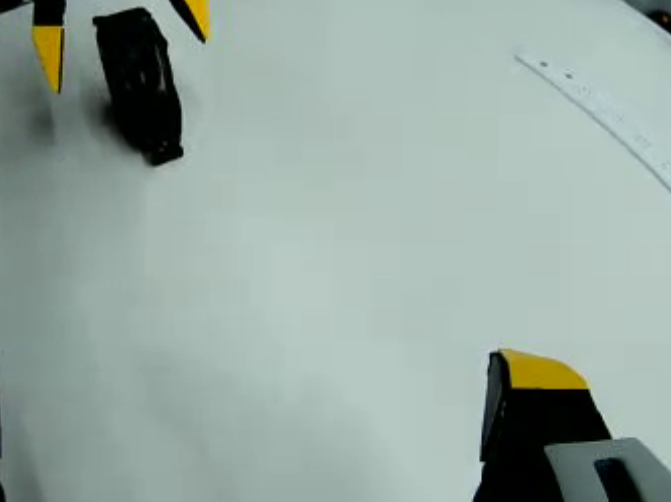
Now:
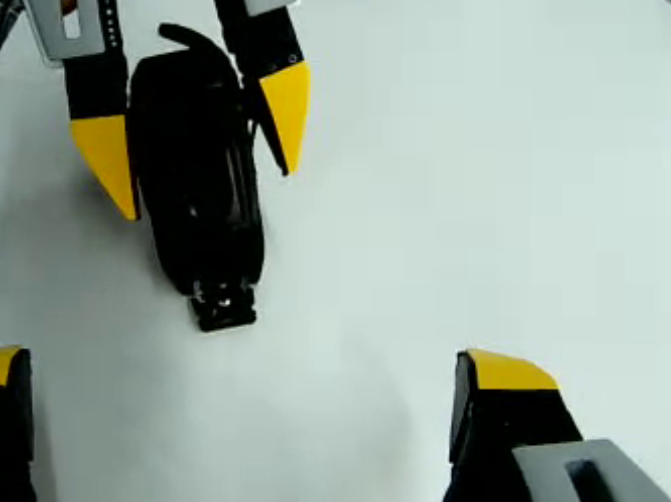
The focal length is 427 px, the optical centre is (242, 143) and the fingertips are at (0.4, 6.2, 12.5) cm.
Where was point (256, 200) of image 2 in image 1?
[174, 84]
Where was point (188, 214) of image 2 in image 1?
[125, 88]
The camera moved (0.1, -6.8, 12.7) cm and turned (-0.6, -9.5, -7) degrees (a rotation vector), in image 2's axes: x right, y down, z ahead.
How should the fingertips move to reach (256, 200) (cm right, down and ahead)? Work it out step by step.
In image 1: (174, 84)
Lens distortion: small
Corrected for the turn = (174, 84) rotated by (0.6, 9.5, 7) degrees = (253, 77)
Parallax in y = 77 - 200 = -123 px
Pixels from centre = 77 - 143 = -66 px
Depth = (focal length × move down - pixels from centre × move ahead) / parallax = (427 × (-6.8) - (-66) × 12.7) / (-123) = (-2903.6 - (-838.2)) / (-123) = -2065.4 / (-123) = 16.8 cm
Right of the camera = (x - centre x) × depth / focal length = (256 - 242) × 16.8 / 427 = 0.6 cm
Down from the camera = (y - centre y) × depth / focal length = (200 - 143) × 16.8 / 427 = 2.2 cm
Offset = (right, down, depth) - fingertips = (0.6, 2.2, 16.8) - (0.4, 6.2, 12.5) = (0.2, -4.0, 4.3) cm
Between the fingers? no
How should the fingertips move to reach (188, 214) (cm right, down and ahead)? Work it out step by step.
In image 1: (125, 88)
Lens distortion: small
Corrected for the turn = (125, 88) rotated by (0.6, 9.5, 7) degrees = (206, 76)
Parallax in y = 76 - 214 = -138 px
Pixels from centre = 76 - 143 = -67 px
Depth = (focal length × move down - pixels from centre × move ahead) / parallax = (427 × (-6.8) - (-67) × 12.7) / (-138) = (-2903.6 - (-850.9)) / (-138) = -2052.7 / (-138) = 14.9 cm
Right of the camera = (x - centre x) × depth / focal length = (188 - 242) × 14.9 / 427 = -1.9 cm
Down from the camera = (y - centre y) × depth / focal length = (214 - 143) × 14.9 / 427 = 2.5 cm
Offset = (right, down, depth) - fingertips = (-1.9, 2.5, 14.9) - (0.4, 6.2, 12.5) = (-2.3, -3.7, 2.4) cm
Between the fingers? no
